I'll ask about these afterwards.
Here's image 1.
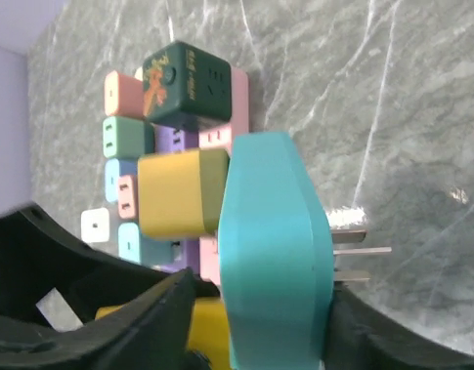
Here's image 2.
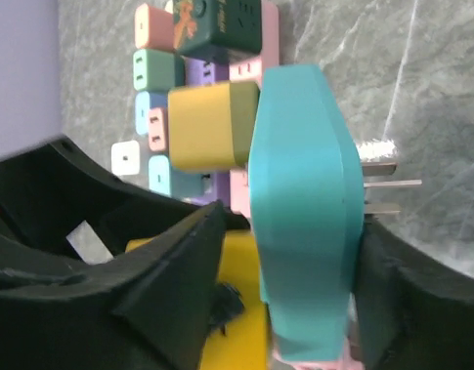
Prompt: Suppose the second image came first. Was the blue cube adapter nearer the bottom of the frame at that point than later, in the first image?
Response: no

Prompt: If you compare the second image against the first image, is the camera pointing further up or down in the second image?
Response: down

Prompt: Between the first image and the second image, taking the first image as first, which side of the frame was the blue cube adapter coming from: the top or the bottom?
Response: the bottom

